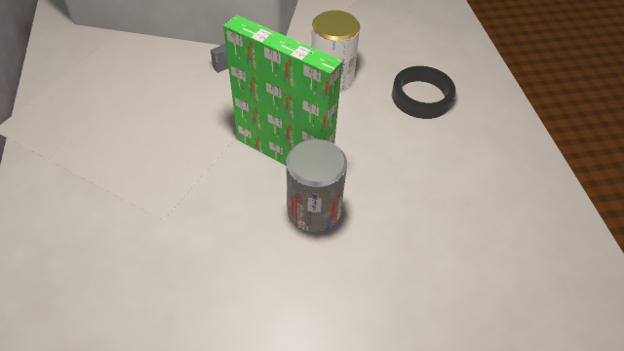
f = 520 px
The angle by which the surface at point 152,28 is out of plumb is 0°.
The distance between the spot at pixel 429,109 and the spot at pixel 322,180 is 28.8 centimetres.
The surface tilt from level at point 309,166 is 0°.
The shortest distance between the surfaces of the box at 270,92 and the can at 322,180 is 0.8 centimetres.
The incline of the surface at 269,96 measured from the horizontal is 90°.
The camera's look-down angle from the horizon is 52°.
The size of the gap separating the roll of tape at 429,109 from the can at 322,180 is 20.3 centimetres.
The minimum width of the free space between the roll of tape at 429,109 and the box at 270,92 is 17.3 centimetres.
